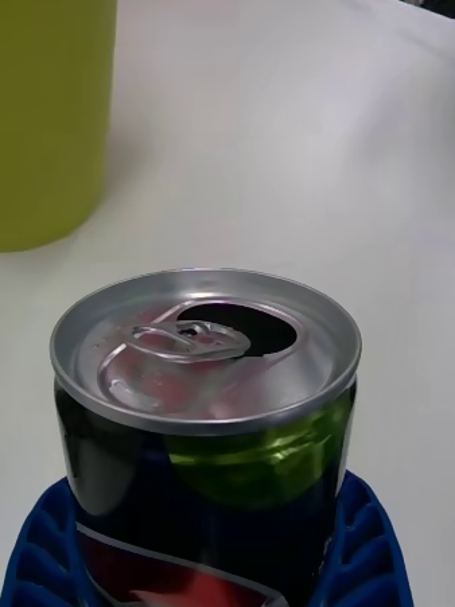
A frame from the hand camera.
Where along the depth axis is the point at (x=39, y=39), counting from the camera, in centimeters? Approximately 24.5 cm.
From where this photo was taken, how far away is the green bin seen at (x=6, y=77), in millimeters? Approximately 254 mm.
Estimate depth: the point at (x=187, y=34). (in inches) Approximately 23.1 in.
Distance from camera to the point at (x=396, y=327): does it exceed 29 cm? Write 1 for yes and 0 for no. 1
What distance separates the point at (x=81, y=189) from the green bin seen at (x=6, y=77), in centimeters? Approximately 13.2 cm.
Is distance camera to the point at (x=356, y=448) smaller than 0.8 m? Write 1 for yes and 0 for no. 1
